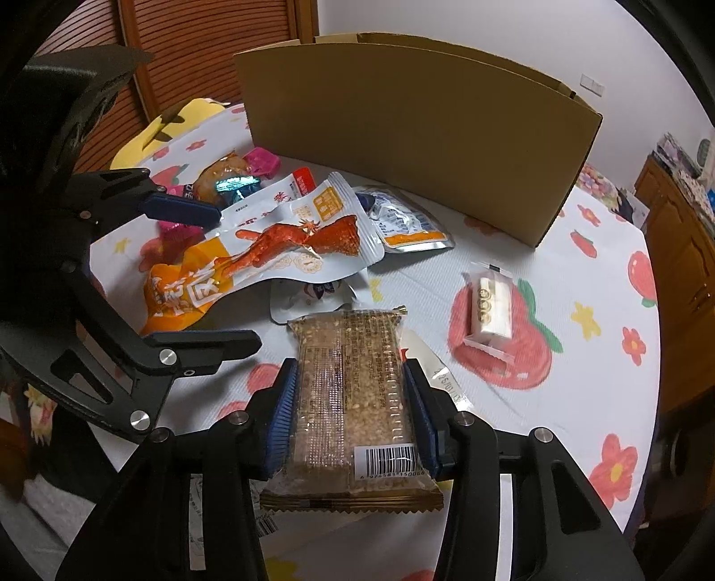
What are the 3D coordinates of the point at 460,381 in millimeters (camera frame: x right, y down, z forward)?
(54, 42, 122)

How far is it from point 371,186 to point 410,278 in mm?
94

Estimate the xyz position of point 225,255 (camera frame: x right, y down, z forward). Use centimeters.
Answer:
(-7.0, -2.3, 14.3)

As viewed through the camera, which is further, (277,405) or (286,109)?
(286,109)

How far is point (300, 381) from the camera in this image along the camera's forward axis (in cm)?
9.8

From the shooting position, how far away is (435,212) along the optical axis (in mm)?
192

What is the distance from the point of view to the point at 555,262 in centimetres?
16.4

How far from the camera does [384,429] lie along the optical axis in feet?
0.267

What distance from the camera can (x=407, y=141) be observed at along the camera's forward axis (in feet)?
0.560

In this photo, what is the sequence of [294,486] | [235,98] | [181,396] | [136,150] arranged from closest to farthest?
[294,486] < [181,396] < [136,150] < [235,98]

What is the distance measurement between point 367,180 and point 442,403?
189 millimetres

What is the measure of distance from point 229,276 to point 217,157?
214 millimetres

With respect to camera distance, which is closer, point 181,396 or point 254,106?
point 181,396

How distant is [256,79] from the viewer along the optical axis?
17.8cm

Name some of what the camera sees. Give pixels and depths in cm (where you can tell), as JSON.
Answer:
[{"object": "yellow cushion", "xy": [178, 120], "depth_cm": 49.8}, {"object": "strawberry-print cloth", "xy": [581, 402]}, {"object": "brown sesame bar pack", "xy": [351, 393], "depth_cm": 9.3}, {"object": "silver-orange pouch", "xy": [402, 223], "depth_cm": 16.4}]

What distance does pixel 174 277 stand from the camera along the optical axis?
0.447ft

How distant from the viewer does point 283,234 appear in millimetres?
138

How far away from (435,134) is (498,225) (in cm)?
8.2
